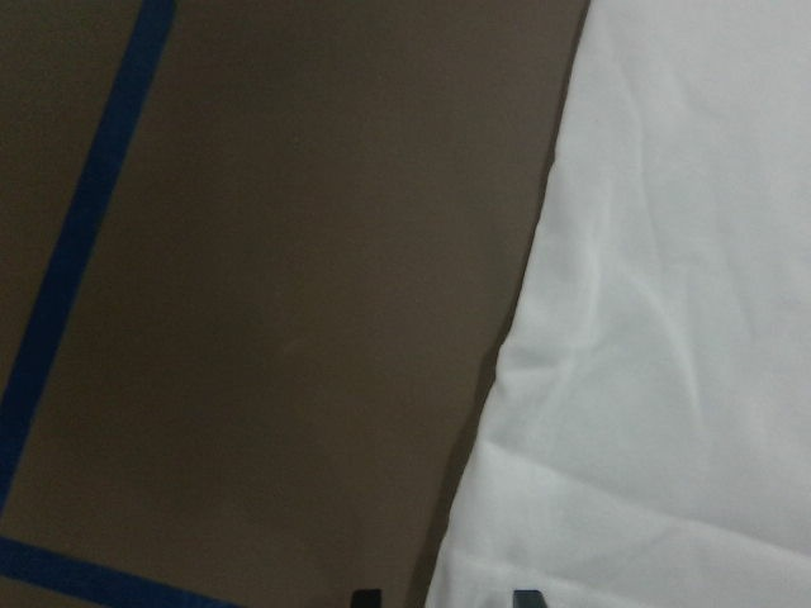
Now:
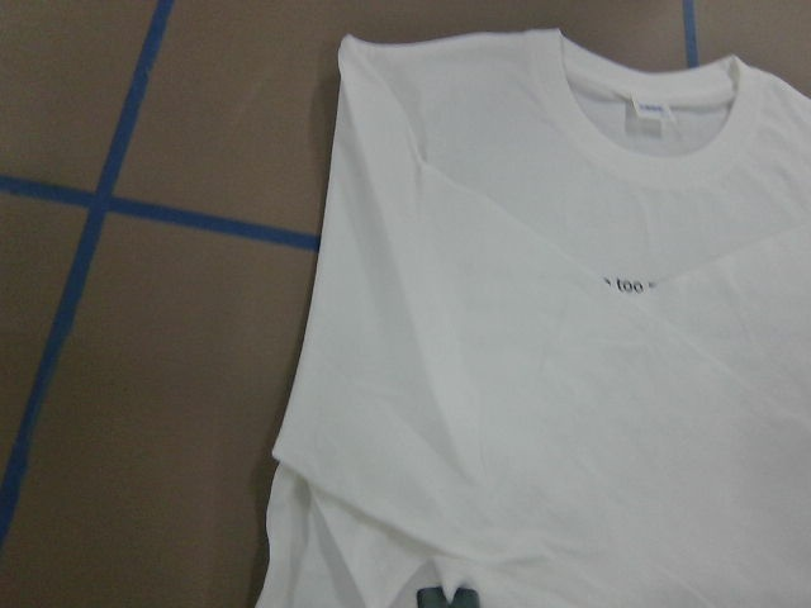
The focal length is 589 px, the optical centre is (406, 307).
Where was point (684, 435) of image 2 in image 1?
out of view
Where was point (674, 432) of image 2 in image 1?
out of view
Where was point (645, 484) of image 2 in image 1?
out of view
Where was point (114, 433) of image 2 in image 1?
out of view
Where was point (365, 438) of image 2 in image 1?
out of view
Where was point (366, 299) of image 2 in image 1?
out of view
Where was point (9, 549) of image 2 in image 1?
out of view
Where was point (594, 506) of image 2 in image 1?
out of view
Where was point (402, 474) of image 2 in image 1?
out of view
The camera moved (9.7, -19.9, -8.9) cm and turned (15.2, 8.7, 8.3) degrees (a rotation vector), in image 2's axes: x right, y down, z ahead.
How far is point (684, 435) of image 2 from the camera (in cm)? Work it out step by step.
In image 1: out of view, so can't triangulate
Depth by eye ≈ 37.3 cm
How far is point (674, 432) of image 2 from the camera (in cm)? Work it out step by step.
In image 1: out of view, so can't triangulate
Depth by eye ≈ 37.2 cm
